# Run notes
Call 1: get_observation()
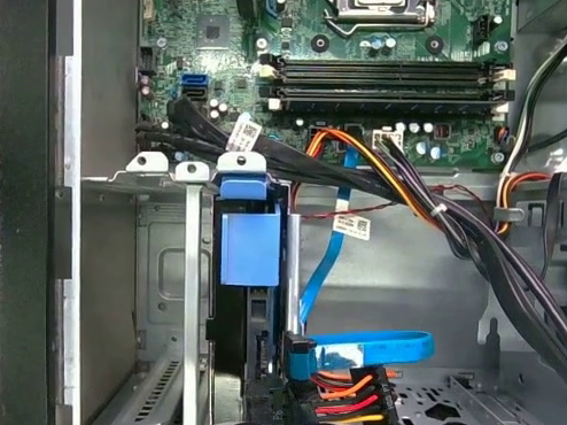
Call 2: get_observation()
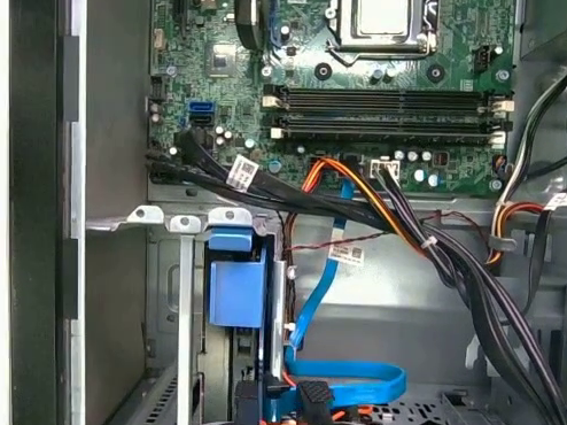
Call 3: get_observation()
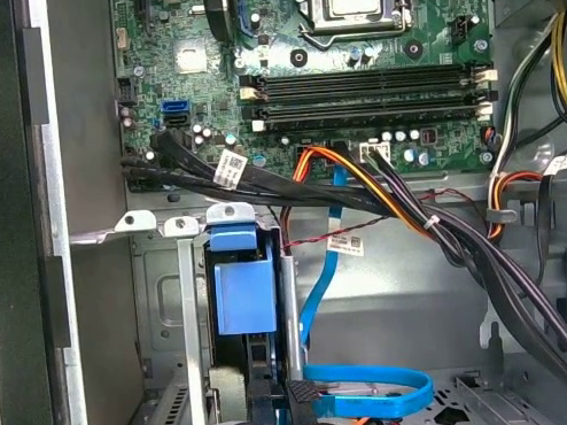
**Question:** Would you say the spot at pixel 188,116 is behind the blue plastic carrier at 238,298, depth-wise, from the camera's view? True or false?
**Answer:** true

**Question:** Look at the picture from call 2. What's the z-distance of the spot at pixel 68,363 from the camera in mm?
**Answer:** 172 mm

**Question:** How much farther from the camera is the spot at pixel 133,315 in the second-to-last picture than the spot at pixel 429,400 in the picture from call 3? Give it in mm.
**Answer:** 124 mm

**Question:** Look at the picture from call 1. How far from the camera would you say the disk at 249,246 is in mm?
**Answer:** 166 mm

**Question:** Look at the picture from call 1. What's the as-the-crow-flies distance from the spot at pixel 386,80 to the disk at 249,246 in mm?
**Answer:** 185 mm

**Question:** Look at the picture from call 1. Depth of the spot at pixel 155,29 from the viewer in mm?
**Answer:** 303 mm

